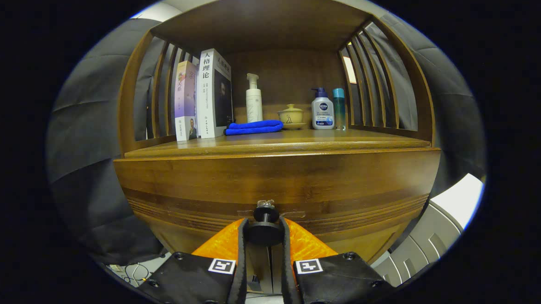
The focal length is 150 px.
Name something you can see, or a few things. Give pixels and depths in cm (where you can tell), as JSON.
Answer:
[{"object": "brown wooden drawer", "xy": [198, 182], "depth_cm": 16.9}, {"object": "black knob", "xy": [264, 232], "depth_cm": 12.0}, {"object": "bench", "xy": [291, 141]}]

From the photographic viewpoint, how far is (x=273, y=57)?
44.9 centimetres

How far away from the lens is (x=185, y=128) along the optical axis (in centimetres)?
30.8

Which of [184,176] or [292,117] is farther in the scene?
[292,117]

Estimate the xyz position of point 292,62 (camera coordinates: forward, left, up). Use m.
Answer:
(0.448, -0.080, 0.370)

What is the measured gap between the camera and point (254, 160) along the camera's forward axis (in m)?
0.158

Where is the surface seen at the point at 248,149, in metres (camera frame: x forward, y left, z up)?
(0.167, 0.025, 0.003)

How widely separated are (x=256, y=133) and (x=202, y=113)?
0.449 feet

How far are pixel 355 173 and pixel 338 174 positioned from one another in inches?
0.84

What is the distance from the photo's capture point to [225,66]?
0.367 metres

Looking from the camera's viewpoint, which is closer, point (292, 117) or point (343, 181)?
point (343, 181)

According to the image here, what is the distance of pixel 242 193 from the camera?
0.166 meters

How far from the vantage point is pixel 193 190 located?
0.172 meters

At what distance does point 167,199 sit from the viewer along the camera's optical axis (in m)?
0.177

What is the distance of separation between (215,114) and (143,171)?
214mm

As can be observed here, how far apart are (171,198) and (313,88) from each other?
524 mm

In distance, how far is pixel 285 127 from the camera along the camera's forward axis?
405 mm

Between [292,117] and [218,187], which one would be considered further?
[292,117]
